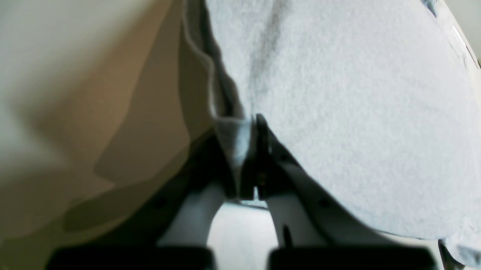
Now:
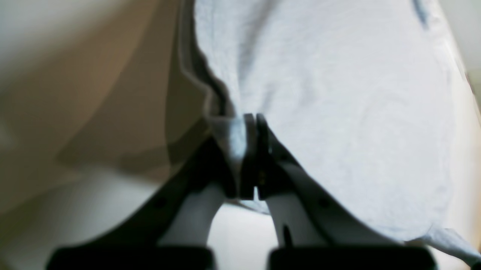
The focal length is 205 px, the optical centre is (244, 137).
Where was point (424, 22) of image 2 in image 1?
[434, 8]
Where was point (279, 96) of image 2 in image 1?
[289, 84]
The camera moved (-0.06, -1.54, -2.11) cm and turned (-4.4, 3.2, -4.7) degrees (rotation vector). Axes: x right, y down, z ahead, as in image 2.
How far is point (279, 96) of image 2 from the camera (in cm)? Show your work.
Match in image 1: (289, 84)
Lens distortion: small
With the camera's turn undone = (289, 84) rotated by (4.4, -3.2, 4.7) degrees = (283, 71)
Shift in y = 71 - 96 = -25 px
Pixels from centre = 71 - 137 = -66 px
Depth = (focal length * move down - pixels from centre * move ahead) / shift = (205 * (-1.54) - (-66) * (-2.11)) / (-25) = (-315.7 - 139.26) / (-25) = -454.96 / (-25) = 18.2 cm
